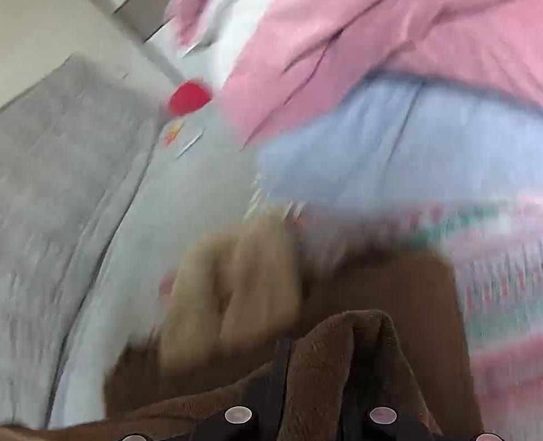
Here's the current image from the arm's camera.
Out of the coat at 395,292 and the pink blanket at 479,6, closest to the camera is the pink blanket.
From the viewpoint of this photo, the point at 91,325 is 75.8 cm away.
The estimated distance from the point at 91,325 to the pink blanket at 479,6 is 92.5 cm.
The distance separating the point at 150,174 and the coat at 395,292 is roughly 110.1 cm.
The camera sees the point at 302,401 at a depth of 8.3 cm.
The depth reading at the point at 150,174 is 120.3 cm.
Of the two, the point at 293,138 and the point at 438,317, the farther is the point at 293,138.
